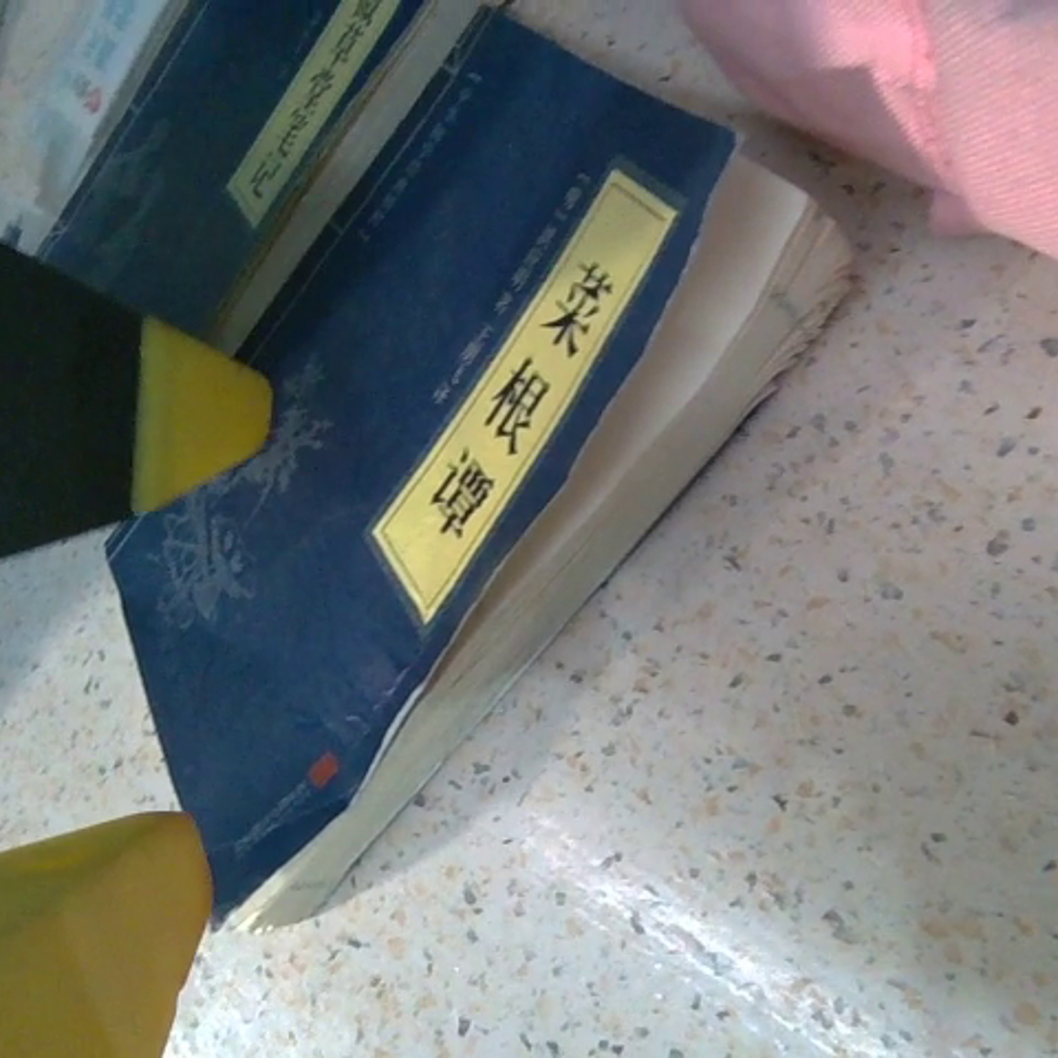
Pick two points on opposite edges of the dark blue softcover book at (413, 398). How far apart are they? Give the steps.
Actual size: about 18.4 cm
Opposite edges: (167, 763), (625, 86)
Size in the image = sqrt((625 - 167)^2 + (763 - 86)^2) = 817 px
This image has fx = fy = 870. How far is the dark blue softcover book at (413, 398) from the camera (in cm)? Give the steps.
Distance from the camera = focal length * actual size / size in the image = 870 * 18.4 / 817 = 19.6 cm
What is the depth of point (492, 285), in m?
0.18
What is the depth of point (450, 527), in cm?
17.4
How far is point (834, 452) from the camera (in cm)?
15.7
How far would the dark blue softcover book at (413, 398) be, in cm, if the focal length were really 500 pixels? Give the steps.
Distance from the camera = focal length * actual size / size in the image = 500 * 18.4 / 817 = 11.3 cm
